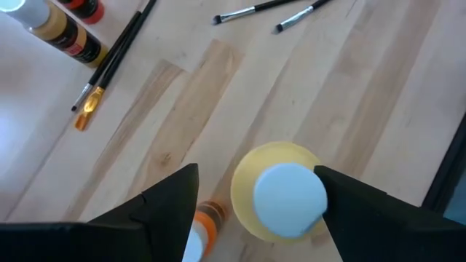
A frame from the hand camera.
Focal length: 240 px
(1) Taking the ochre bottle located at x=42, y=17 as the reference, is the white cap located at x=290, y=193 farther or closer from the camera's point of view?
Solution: closer
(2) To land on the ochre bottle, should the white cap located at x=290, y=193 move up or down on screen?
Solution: up
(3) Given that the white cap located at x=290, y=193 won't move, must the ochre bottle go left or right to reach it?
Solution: right
